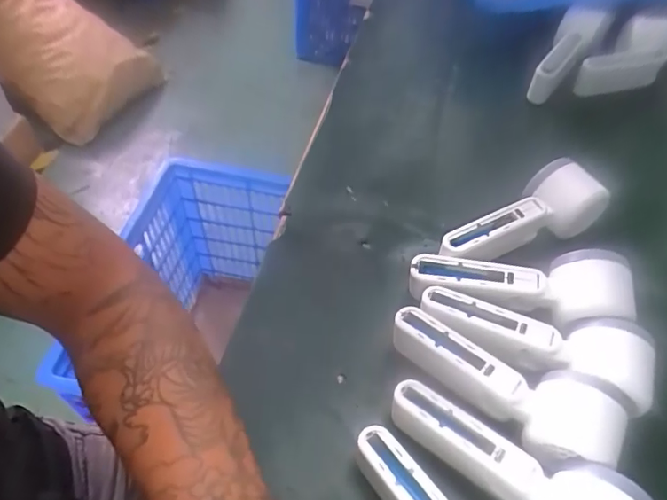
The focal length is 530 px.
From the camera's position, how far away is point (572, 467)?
32.5 centimetres

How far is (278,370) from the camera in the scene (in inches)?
15.87

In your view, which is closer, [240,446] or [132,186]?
[240,446]

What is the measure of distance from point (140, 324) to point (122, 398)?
0.146 ft

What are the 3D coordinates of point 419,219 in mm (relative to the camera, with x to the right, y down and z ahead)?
(79, -28, 480)

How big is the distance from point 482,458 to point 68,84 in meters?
1.391

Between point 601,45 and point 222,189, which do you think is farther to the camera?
point 222,189

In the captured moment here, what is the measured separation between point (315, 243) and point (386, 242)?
63mm

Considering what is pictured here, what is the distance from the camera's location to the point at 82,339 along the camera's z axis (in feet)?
1.056

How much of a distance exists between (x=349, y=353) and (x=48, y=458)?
0.262 meters

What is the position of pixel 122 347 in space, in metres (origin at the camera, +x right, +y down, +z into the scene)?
(-0.127, 0.058, 0.317)

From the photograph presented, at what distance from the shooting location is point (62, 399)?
71.4cm

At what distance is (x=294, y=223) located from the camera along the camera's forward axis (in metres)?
0.480

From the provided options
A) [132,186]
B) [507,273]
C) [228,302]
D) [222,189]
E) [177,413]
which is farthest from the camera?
[132,186]

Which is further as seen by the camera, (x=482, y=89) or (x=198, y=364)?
(x=482, y=89)

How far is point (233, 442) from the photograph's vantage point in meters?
0.301

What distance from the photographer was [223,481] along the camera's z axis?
0.278 meters

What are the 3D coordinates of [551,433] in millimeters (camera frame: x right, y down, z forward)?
(138, 117, 335)

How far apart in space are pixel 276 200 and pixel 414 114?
422mm

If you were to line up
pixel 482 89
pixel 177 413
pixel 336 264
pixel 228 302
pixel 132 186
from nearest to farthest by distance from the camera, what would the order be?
pixel 177 413
pixel 336 264
pixel 482 89
pixel 228 302
pixel 132 186

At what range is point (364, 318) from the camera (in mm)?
430

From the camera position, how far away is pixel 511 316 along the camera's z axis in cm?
38.6

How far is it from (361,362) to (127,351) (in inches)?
6.76
